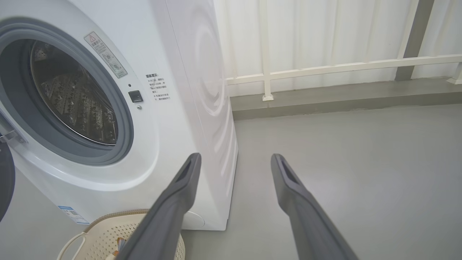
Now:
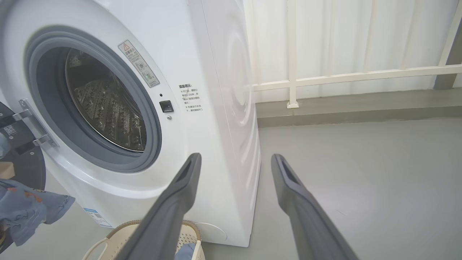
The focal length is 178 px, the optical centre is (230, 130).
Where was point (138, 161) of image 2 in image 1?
[111, 153]
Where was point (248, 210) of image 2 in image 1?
[224, 196]
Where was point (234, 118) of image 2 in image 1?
[205, 107]
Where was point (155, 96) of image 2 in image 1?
[123, 86]
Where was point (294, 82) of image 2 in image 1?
[268, 76]
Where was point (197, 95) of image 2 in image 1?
[164, 84]
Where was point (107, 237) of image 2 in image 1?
[85, 231]
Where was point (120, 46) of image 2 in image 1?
[85, 38]
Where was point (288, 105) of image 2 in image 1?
[263, 98]
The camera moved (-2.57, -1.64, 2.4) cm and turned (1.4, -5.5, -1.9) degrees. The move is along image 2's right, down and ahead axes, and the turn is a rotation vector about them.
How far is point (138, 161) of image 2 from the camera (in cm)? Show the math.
Same point in image 1: (111, 153)
Lens distortion: small
Without the rotation = (111, 153) rotated by (-1.4, 5.5, 1.9) degrees = (133, 153)
Parallax in y = 153 - 161 = -8 px, too small to triangulate
Depth ≈ 41.6 cm
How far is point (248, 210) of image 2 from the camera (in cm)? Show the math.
Same point in image 1: (224, 196)
Lens distortion: small
Without the rotation = (224, 196) rotated by (-1.4, 5.5, 1.9) degrees = (239, 201)
Parallax in x = 239 - 248 = -9 px, too small to triangulate
Depth ≈ 51.1 cm
